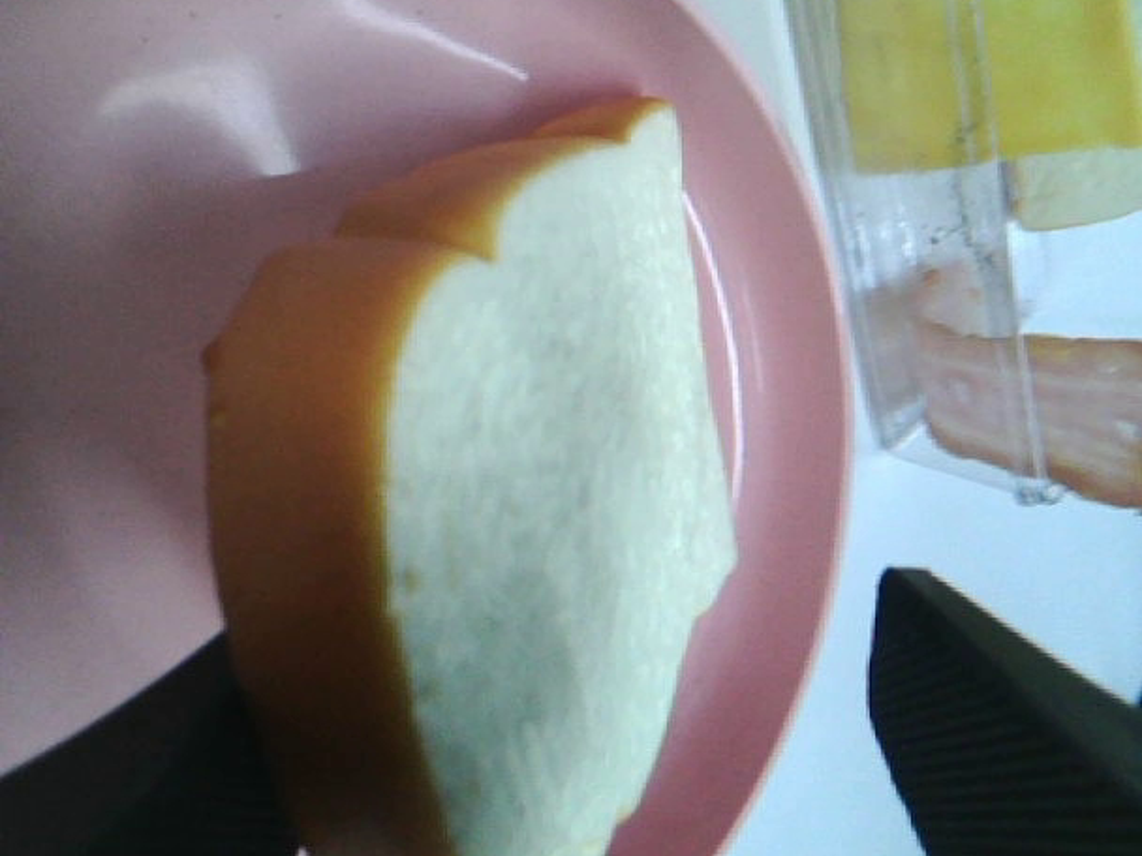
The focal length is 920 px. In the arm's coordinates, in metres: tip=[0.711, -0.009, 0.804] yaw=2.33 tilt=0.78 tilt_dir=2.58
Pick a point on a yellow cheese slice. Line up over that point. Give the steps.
Yellow cheese slice: pixel (1054, 57)
Where the gripper would land: (597, 639)
Offset right in the picture ≈ 0.141 m
Offset up in the picture ≈ 0.090 m
Picture right, in the arm's axes = (cos(yaw), sin(yaw)) = (cos(2.33), sin(2.33)) = (-0.688, 0.725)
Picture up, in the arm's axes = (-sin(yaw), cos(yaw)) = (-0.725, -0.688)
Move = offset right × picture right + offset up × picture up = 0.141 × (-0.688, 0.725) + 0.090 × (-0.725, -0.688) = (-0.162, 0.040) m
New position = tip + move = (0.711, -0.009) + (-0.162, 0.040) = (0.549, 0.031) m
Distance to move = √((-0.162)² + 0.040²) = 0.167 m
Lined up before moving (within 0.02 m)? 0.167 ≥ 0.02, so no
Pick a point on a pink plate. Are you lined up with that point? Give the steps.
Pink plate: pixel (194, 128)
Where the gripper would land: (597, 639)
Offset right in the picture ≈ -0.020 m
Offset up in the picture ≈ 0.066 m
Picture right, in the arm's axes = (cos(yaw), sin(yaw)) = (cos(2.33), sin(2.33)) = (-0.688, 0.725)
Picture up, in the arm's axes = (-sin(yaw), cos(yaw)) = (-0.725, -0.688)
Move = offset right × picture right + offset up × picture up = -0.020 × (-0.688, 0.725) + 0.066 × (-0.725, -0.688) = (-0.034, -0.060) m
New position = tip + move = (0.711, -0.009) + (-0.034, -0.060) = (0.677, -0.069) m
Distance to move = √((-0.034)² + (-0.060)²) = 0.069 m
Lined up (within 0.02 m)? 0.069 ≥ 0.02, so no
